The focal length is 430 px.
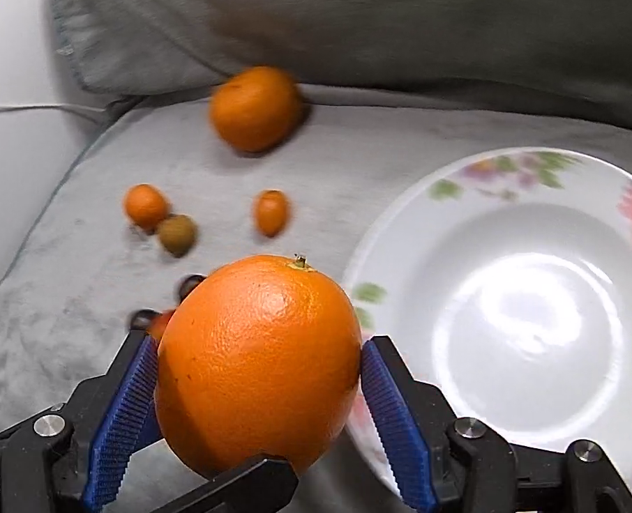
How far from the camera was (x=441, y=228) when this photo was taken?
0.705 ft

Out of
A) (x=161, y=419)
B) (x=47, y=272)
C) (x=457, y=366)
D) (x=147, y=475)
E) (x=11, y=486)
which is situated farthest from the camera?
(x=47, y=272)

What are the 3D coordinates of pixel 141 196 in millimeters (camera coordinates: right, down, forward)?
(-133, -46, 309)

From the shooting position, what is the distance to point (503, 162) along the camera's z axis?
20.8cm

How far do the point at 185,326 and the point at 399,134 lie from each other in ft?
0.710

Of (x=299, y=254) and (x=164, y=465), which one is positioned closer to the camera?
(x=164, y=465)

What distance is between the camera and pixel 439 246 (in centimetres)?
21.3

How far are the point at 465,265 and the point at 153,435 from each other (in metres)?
0.165

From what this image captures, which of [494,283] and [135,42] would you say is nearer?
[494,283]

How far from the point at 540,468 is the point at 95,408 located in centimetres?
9.6

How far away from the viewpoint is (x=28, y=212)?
16.16 inches

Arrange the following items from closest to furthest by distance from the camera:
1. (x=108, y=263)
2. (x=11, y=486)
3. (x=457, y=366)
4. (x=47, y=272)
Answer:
(x=11, y=486)
(x=457, y=366)
(x=108, y=263)
(x=47, y=272)

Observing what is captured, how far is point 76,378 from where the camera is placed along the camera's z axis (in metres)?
0.269

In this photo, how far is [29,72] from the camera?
1.205ft

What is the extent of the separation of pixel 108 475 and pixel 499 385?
16.5 centimetres

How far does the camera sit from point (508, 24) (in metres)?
0.201

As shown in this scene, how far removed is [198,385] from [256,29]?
281 millimetres

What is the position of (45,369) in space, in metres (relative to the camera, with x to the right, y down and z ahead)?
(-0.211, 0.094, 0.285)

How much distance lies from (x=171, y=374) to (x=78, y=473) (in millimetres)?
51

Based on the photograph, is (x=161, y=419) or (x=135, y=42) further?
(x=135, y=42)

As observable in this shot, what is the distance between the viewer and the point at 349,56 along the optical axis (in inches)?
11.18

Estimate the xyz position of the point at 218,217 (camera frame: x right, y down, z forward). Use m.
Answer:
(-0.071, -0.029, 0.307)

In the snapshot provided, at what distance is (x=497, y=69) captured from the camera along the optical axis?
236 mm
